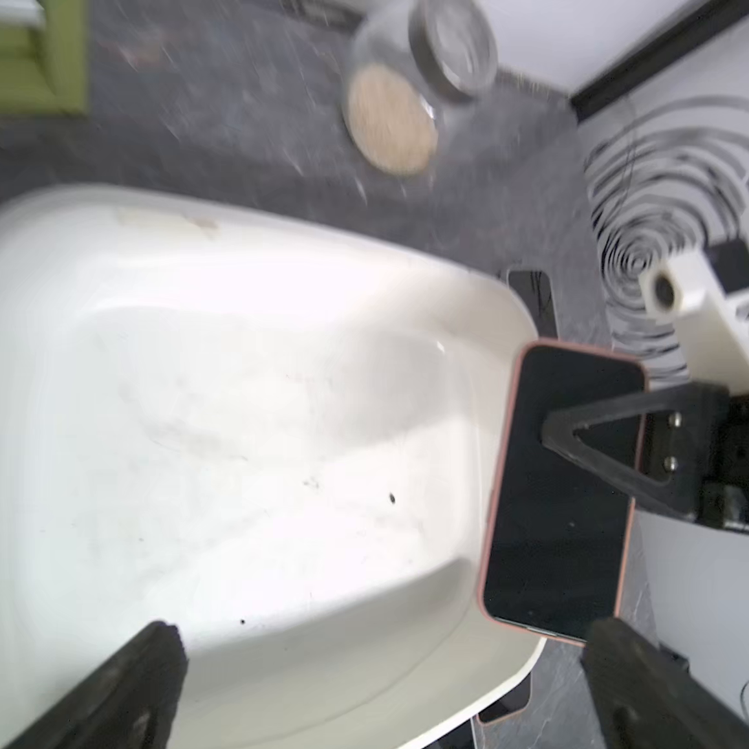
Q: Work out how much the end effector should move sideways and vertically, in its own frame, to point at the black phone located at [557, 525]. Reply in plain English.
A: Shift 9.8 cm to the right and 8.3 cm down.
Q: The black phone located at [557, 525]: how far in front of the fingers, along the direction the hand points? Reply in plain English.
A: Estimated 12.2 cm.
